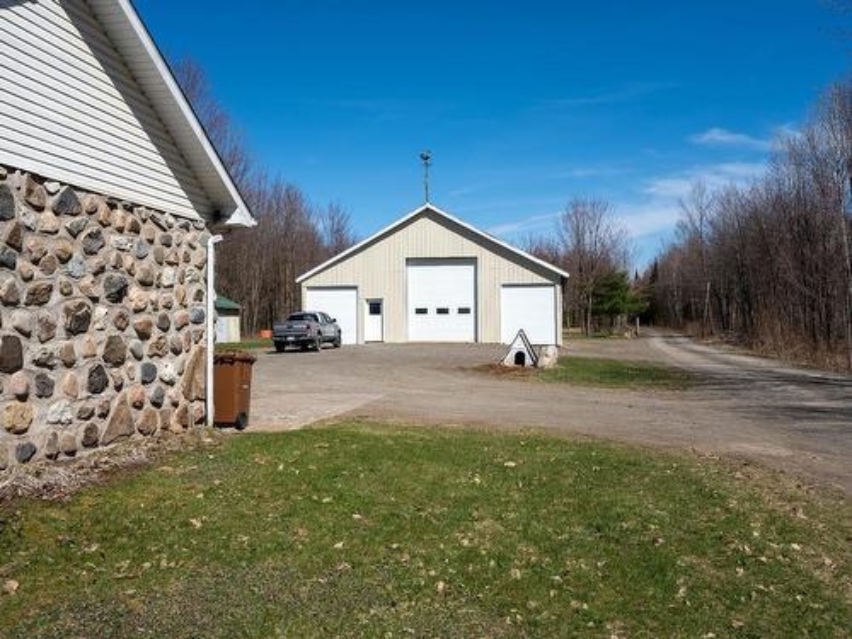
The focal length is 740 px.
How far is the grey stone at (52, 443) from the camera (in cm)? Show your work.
Edge pixels: (51, 431), (51, 459)
True span ≈ 25.7 cm
Span in pixels = 459 − 431 = 28 px
Depth = focal length × true span / span in pixels = 740 × 25.7 / 28 = 679.2 cm
